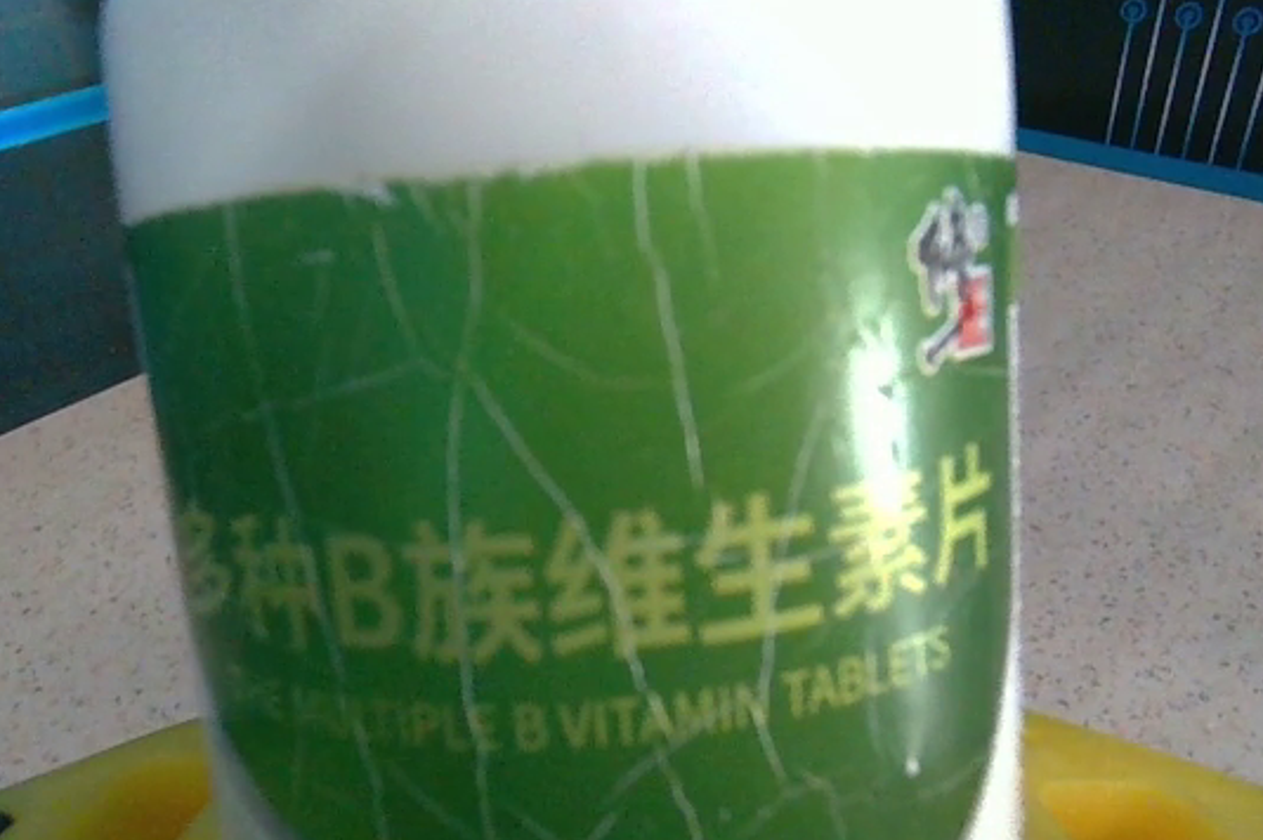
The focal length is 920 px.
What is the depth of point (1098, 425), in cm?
41.3
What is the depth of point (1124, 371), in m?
0.444
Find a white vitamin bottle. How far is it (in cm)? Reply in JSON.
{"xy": [567, 418], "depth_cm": 4.7}
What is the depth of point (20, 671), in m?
0.357
